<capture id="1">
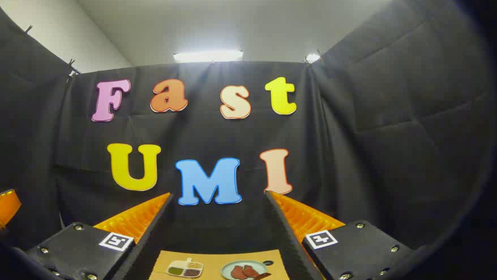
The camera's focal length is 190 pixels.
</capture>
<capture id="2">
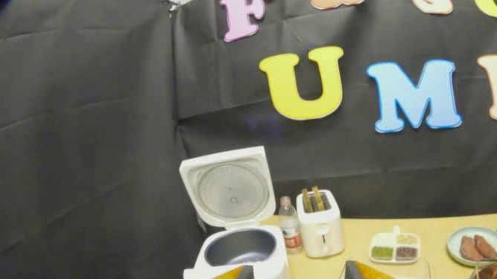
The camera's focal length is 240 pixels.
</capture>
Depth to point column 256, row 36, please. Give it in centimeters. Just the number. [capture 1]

236.8

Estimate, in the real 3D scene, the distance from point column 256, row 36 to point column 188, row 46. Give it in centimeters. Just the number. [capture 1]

112.9

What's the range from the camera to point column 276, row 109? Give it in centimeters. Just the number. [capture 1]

109.6

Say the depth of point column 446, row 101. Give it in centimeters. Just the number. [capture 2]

68.0

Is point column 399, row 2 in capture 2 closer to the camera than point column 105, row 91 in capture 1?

Yes

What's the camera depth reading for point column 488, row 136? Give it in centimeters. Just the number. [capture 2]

57.9

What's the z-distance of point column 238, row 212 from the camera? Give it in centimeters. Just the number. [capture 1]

95.5

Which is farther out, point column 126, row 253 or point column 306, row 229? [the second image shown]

point column 126, row 253

